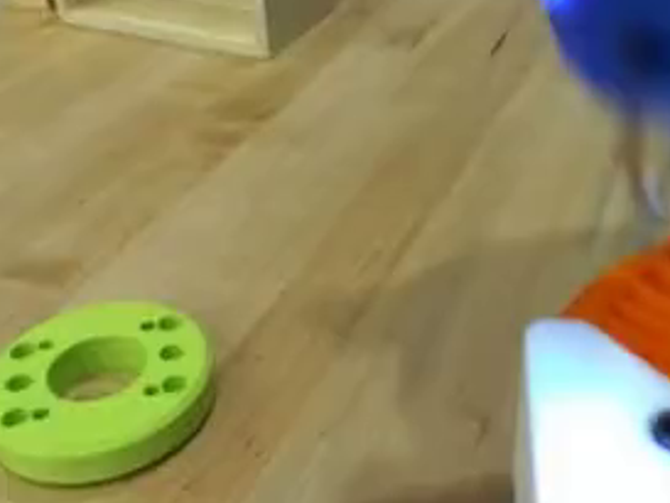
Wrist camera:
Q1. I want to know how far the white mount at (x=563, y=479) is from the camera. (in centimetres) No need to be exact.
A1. 10 cm

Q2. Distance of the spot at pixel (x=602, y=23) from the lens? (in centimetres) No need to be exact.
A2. 9 cm

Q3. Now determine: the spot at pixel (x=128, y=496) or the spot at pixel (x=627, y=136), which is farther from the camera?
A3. the spot at pixel (x=627, y=136)

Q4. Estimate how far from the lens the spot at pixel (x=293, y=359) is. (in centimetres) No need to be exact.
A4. 41 cm

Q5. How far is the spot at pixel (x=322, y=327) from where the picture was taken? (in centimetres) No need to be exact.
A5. 42 cm

